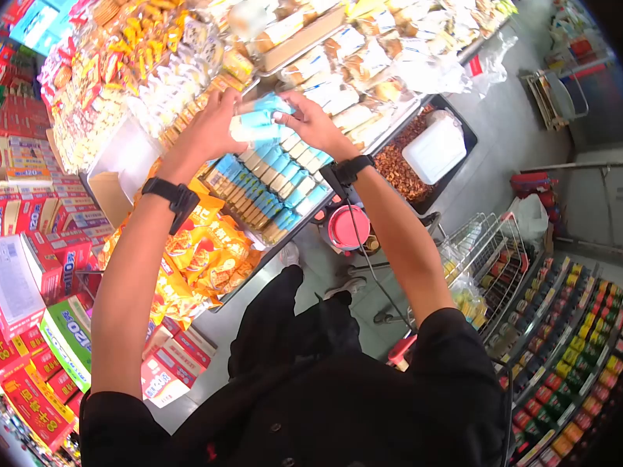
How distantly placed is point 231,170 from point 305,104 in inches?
9.94

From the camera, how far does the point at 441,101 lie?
96.9 centimetres

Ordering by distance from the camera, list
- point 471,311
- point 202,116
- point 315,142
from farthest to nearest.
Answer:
point 471,311
point 315,142
point 202,116

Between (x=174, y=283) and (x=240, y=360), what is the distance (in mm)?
222

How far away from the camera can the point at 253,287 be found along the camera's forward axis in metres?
1.44

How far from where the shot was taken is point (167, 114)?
462 millimetres

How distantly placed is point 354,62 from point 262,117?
362 millimetres

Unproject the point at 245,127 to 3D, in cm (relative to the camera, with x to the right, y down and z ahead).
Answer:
(-10.4, -16.9, 34.6)

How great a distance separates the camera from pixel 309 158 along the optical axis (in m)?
0.55

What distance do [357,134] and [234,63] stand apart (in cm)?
34.0

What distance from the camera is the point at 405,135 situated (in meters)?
1.02

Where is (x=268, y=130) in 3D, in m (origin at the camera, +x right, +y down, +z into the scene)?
(-0.066, -0.163, 0.354)

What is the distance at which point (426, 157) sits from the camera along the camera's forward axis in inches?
36.48

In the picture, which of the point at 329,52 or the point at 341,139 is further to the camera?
the point at 329,52

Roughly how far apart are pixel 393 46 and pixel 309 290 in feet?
4.44

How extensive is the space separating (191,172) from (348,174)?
23.0 centimetres

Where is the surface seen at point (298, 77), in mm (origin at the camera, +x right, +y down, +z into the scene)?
(-26, -362, 474)

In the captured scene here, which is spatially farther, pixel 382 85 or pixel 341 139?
pixel 382 85

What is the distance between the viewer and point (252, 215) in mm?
559

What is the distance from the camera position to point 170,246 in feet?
1.19

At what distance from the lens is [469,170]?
1.63m

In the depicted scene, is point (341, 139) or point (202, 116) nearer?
point (202, 116)

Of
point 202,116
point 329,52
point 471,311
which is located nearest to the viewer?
point 202,116
